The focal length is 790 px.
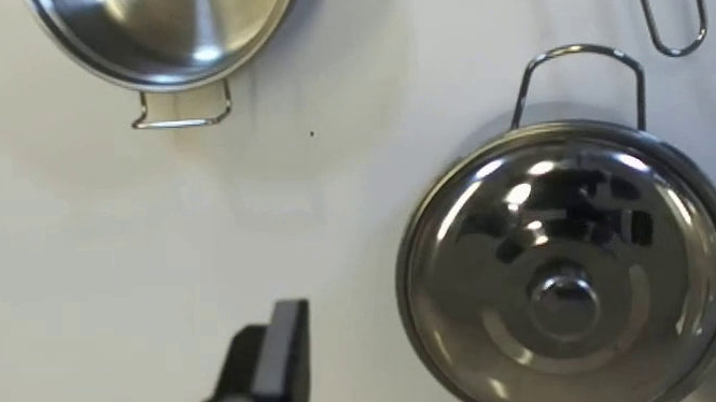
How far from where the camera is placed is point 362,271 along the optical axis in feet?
1.028

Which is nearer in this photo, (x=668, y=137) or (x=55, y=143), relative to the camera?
(x=668, y=137)

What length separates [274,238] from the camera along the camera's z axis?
317 millimetres

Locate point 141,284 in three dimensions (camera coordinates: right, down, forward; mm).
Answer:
(-91, 36, 335)

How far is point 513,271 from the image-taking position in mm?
234

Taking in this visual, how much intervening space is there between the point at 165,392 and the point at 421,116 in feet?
0.553

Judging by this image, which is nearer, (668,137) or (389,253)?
(668,137)

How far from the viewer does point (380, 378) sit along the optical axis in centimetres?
32.4

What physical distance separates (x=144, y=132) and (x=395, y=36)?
107mm

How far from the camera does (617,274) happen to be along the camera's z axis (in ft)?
0.755

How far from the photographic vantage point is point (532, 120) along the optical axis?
284mm

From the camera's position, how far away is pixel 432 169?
0.296m

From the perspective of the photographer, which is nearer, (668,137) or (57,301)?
(668,137)

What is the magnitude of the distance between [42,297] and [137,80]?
0.130m

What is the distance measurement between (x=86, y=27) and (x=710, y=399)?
0.265 metres

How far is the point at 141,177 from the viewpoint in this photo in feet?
1.057

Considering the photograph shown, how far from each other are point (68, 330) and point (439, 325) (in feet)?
0.614

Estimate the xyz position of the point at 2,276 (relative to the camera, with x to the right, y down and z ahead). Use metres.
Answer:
(-0.155, 0.034, 0.349)

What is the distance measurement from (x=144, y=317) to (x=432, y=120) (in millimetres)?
151

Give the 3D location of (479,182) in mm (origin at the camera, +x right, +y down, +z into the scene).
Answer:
(36, -5, 232)

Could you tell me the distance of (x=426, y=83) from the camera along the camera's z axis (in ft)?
0.946

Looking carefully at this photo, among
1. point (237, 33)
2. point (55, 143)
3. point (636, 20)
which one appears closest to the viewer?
point (636, 20)

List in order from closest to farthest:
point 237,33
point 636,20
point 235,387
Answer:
point 235,387 < point 636,20 < point 237,33
